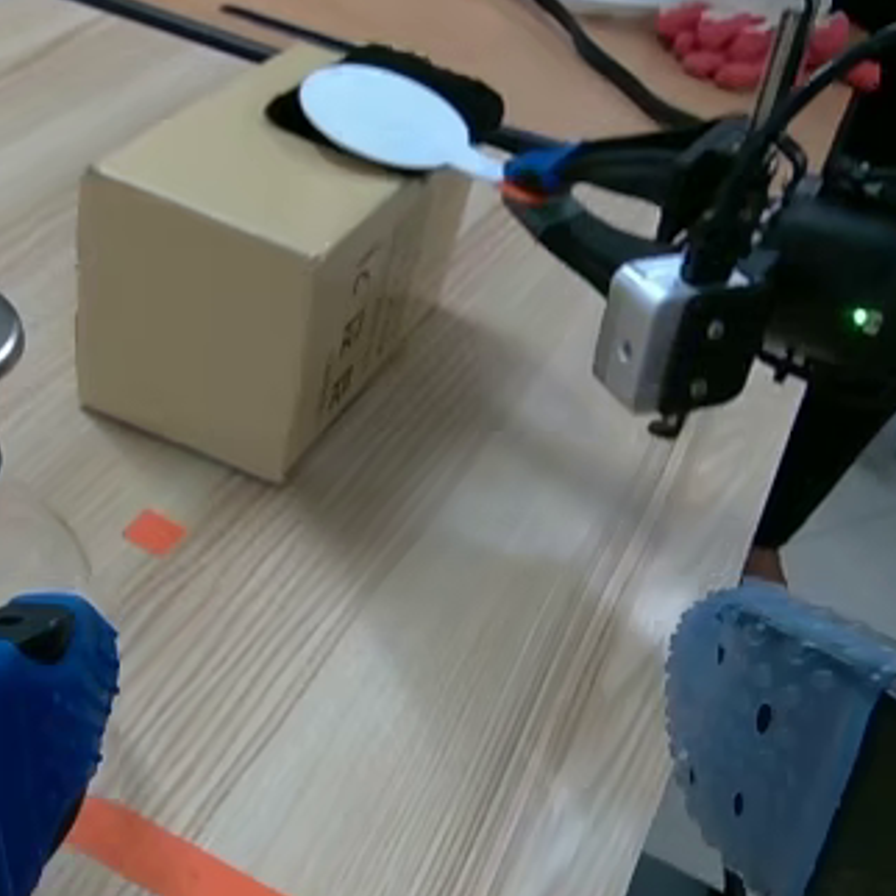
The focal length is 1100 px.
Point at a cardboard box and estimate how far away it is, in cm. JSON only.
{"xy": [262, 268], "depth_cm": 37.8}
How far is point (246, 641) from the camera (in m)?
0.384
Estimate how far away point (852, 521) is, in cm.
157.7
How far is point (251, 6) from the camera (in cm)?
79.1
